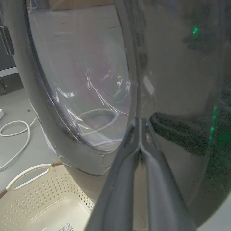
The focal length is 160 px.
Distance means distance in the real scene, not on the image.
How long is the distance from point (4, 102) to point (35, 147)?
50.3 cm

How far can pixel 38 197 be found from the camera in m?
0.503

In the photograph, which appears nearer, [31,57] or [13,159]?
[31,57]

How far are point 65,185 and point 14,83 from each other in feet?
3.331

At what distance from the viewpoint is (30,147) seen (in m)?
0.754

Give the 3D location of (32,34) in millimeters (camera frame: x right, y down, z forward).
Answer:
(-164, -160, 326)

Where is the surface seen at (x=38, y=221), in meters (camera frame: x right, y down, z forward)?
(-0.234, 0.323, 0.503)

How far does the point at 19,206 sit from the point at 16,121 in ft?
1.761

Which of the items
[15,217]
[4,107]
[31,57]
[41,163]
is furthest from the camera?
[4,107]

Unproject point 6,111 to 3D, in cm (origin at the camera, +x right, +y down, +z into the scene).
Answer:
(-62.0, -2.1, 97.2)

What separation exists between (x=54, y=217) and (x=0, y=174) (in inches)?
11.57

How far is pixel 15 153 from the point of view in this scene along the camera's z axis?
2.381 ft

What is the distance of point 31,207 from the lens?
0.495 metres

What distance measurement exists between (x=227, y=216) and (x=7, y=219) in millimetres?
512

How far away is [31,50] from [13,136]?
0.609 metres

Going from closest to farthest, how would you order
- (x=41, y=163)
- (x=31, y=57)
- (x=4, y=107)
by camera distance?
1. (x=31, y=57)
2. (x=41, y=163)
3. (x=4, y=107)

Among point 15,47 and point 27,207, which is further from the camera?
point 27,207

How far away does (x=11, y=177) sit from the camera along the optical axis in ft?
2.069

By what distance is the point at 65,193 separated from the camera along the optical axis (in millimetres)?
555

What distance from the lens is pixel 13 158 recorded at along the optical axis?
68.9 cm

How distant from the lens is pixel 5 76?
102.9cm

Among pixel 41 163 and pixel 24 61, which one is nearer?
pixel 24 61

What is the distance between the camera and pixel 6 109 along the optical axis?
3.240ft
